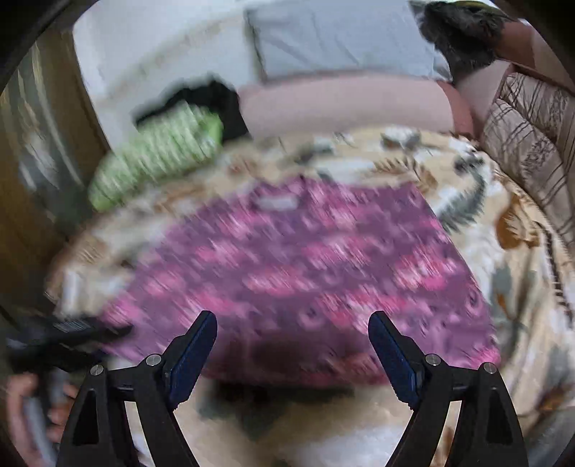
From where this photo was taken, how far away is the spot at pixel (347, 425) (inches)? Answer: 5.2
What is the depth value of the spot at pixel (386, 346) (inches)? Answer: 3.5
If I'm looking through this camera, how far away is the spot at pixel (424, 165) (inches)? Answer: 14.7
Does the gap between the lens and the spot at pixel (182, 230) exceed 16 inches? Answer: No.
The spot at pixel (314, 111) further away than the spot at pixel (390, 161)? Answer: Yes.
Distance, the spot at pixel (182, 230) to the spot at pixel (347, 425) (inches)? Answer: 13.5
